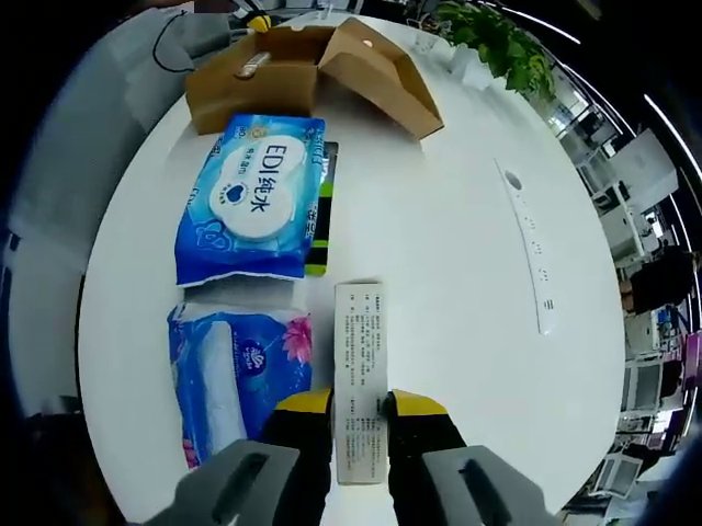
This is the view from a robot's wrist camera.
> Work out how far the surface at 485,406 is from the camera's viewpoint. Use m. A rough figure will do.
Somewhere near 0.19m.
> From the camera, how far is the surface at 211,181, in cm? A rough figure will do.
It's 16cm away.
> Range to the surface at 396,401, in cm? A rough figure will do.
Looks like 9cm.
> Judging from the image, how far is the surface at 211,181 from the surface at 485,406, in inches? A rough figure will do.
About 13in, straight-line.
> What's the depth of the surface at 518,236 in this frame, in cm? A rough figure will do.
Roughly 26cm.
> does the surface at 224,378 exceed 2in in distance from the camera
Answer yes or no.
Yes
